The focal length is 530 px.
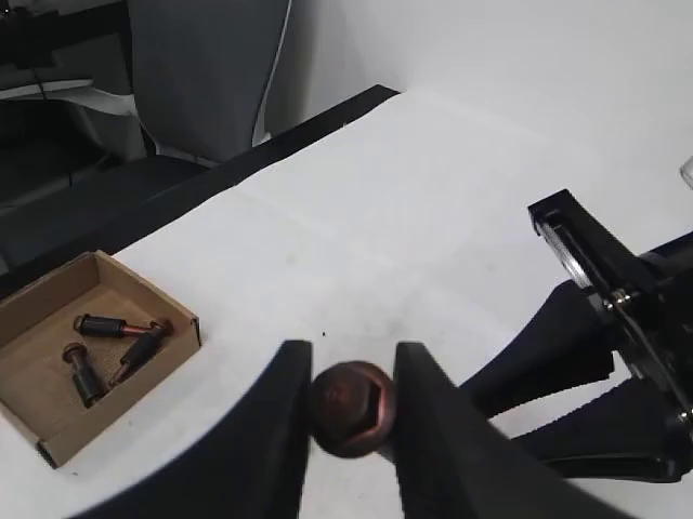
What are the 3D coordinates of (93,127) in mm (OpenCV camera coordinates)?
(-901, -388, 1913)

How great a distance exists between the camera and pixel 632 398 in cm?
17.3

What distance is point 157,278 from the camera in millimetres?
577

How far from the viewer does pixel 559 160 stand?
77.1cm

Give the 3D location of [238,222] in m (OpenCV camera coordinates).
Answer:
(-0.133, -0.017, 0.653)

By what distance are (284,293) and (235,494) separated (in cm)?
50.5

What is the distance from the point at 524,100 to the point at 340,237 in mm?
392

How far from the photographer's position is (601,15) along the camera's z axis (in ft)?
2.286

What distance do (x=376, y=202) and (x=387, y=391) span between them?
58.9 centimetres

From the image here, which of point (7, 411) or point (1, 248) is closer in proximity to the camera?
point (7, 411)

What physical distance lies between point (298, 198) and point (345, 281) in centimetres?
16.3

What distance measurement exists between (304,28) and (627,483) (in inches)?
35.33

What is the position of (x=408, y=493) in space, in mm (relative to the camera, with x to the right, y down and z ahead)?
(11, 47, 98)

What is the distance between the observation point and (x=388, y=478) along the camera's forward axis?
1.363 feet

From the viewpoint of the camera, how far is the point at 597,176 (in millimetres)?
741

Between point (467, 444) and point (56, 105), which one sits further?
point (56, 105)

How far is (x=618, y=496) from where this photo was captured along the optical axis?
409 mm

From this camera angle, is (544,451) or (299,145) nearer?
(544,451)

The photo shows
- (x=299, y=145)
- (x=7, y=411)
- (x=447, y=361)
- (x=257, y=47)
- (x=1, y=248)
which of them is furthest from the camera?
(x=1, y=248)

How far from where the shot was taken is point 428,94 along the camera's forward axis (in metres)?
0.921

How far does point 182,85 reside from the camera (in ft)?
3.685

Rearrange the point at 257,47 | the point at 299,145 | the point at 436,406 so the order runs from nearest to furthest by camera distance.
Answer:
the point at 436,406 → the point at 299,145 → the point at 257,47

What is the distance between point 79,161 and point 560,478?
2.217 m
